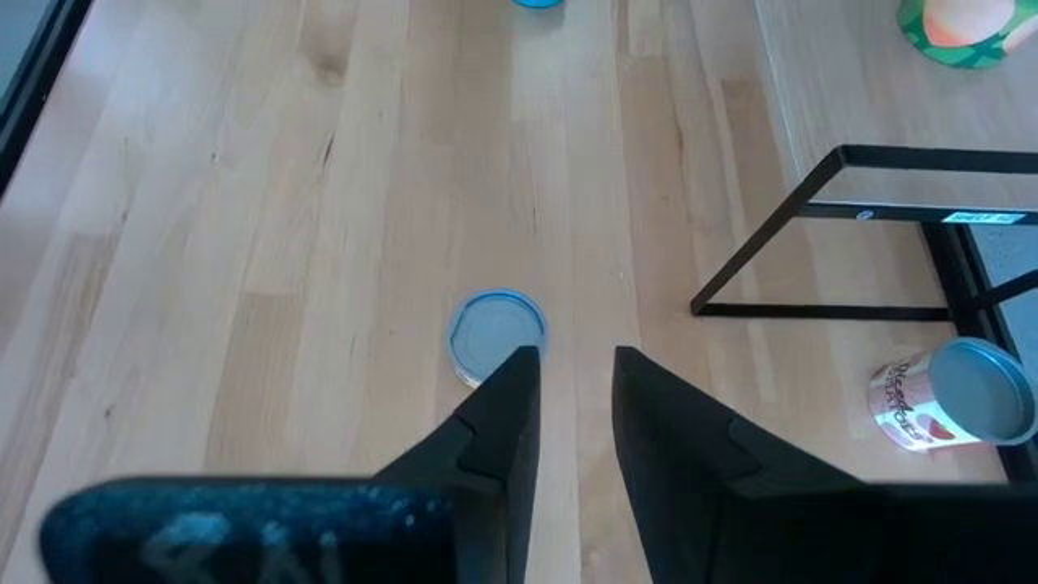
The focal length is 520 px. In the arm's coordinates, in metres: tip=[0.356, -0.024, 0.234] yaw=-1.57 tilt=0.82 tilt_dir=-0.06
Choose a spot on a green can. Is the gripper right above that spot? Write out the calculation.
Green can: at (964, 31)
Going straight down, the gripper lands at: (507, 486)
Offset right in the picture ≈ 0.245 m
Offset up in the picture ≈ 0.224 m
Picture right, in the arm's axes = (cos(yaw), sin(yaw)) = (cos(-1.57), sin(-1.57)) = (0.001, -1.000)
Picture up, in the arm's axes = (-sin(yaw), cos(yaw)) = (1.000, 0.001)
Move = offset right × picture right + offset up × picture up = 0.245 × (0.001, -1.000) + 0.224 × (1.000, 0.001) = (0.224, -0.245) m
Goal = tip + move = (0.356, -0.024) + (0.224, -0.245) = (0.580, -0.269) m
Length of the move = √(0.224² + (-0.245)²) = 0.332 m
Lined up (within 0.02 m)? 0.332 ≥ 0.02, so no
